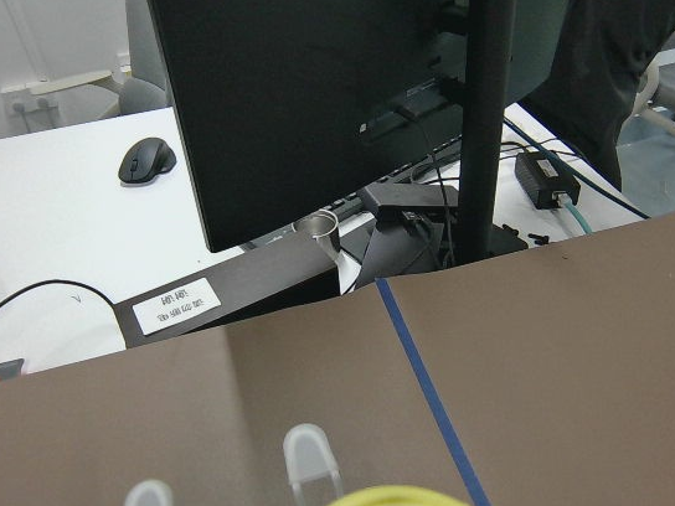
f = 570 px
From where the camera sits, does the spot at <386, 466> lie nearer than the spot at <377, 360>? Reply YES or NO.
YES
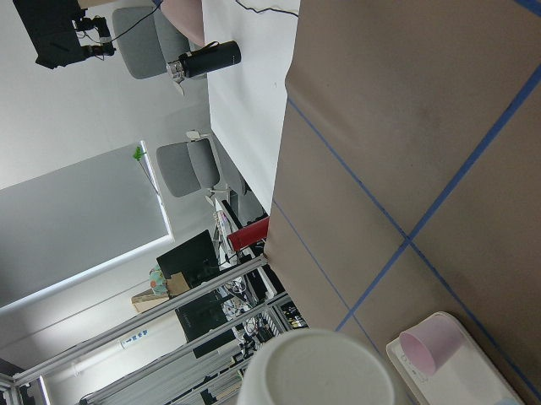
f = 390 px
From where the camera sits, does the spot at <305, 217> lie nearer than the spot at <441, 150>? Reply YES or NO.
NO
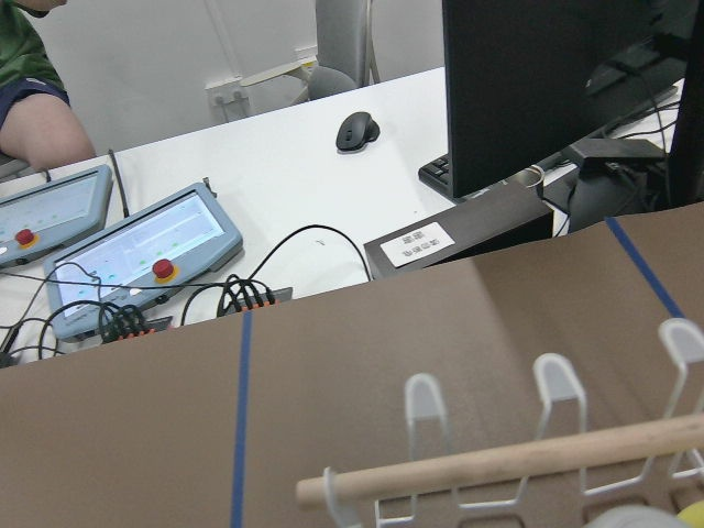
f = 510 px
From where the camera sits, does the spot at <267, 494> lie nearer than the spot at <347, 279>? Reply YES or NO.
YES
